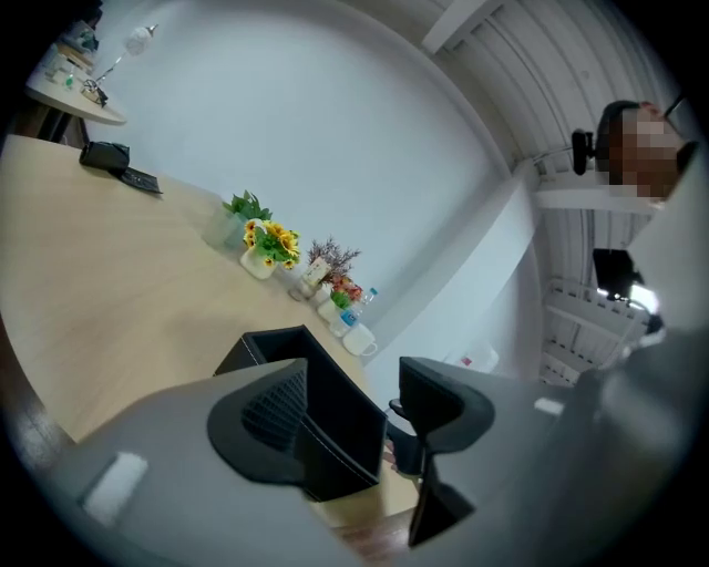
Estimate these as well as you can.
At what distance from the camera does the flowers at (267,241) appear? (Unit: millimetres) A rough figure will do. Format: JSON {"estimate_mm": 433}
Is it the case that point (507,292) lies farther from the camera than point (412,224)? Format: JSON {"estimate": true}
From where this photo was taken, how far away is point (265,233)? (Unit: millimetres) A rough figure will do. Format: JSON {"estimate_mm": 431}
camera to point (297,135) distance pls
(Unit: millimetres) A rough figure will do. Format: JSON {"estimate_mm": 744}
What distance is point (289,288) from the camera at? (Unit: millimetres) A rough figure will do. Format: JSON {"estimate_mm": 619}
